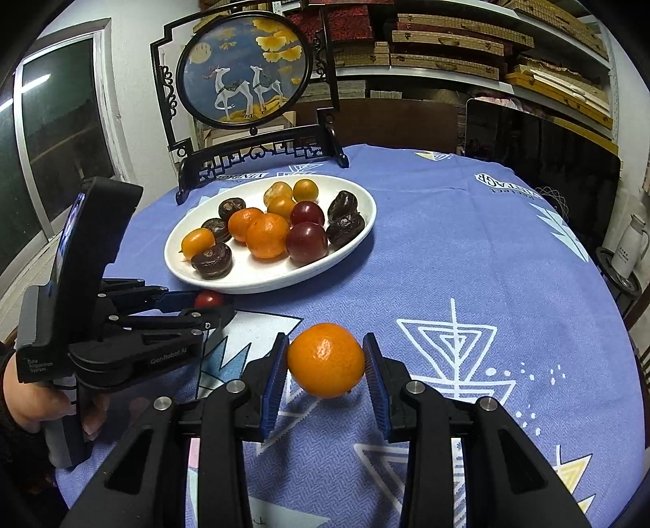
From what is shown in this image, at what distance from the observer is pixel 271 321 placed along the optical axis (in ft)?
0.666

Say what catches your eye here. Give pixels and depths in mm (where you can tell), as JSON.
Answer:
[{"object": "black stand", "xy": [244, 81], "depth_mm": 401}, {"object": "blue patterned cloth", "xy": [467, 252], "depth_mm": 244}, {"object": "orange mandarin", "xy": [325, 360], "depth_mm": 102}, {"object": "white kettle", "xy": [628, 246]}]

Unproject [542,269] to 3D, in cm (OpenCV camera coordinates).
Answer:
(24.3, -0.9, 20.4)

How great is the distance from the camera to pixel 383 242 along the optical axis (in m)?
0.273

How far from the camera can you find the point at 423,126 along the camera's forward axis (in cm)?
96.5

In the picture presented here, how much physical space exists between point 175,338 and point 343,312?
0.131 m

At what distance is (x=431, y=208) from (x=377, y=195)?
0.090 meters

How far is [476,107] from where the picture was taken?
74.8cm

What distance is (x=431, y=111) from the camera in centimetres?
90.5

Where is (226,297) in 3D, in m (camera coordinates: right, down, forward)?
(-0.091, 0.019, 0.215)

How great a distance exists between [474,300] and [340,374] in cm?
15.8

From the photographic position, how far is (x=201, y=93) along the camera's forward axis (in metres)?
0.389

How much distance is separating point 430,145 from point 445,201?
0.902 m

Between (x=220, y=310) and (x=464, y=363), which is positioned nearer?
(x=464, y=363)

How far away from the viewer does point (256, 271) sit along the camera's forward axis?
0.242m

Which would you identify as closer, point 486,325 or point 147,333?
point 147,333

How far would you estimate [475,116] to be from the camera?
0.779 metres

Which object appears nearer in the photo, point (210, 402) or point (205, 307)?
point (210, 402)
